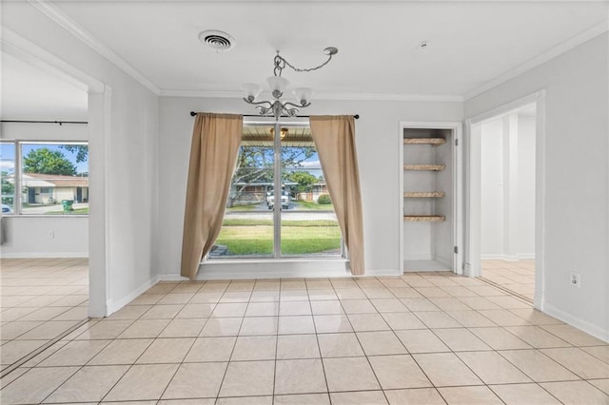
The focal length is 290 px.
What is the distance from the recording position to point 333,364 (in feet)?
6.67

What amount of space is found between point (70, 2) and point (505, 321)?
4.41m

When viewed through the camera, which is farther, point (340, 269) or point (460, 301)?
point (340, 269)

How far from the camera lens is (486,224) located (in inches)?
201

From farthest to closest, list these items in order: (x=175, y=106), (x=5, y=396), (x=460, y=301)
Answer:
(x=175, y=106)
(x=460, y=301)
(x=5, y=396)

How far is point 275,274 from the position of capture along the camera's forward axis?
4.08 meters

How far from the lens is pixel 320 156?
400cm

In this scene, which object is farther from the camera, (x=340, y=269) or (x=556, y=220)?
(x=340, y=269)

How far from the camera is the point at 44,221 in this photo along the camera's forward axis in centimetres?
532

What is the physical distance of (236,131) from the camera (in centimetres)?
392

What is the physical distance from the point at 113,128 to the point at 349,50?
2474 millimetres

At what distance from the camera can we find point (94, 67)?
2705 millimetres

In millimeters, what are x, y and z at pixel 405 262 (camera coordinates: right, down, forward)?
(1642, 979, 4766)

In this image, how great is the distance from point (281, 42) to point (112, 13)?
133cm

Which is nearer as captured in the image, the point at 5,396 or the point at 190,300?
the point at 5,396

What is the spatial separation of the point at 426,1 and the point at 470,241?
126 inches

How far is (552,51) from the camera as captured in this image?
110 inches

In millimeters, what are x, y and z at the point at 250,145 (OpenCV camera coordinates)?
(-761, -801, 4164)

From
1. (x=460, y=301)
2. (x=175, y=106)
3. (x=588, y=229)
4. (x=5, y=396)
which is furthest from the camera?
(x=175, y=106)

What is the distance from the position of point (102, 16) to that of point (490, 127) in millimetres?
5500

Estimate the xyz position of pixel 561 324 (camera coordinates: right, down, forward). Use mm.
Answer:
(2331, 1107, 2664)

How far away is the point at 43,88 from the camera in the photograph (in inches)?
153

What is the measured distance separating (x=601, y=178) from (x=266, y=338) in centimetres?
303
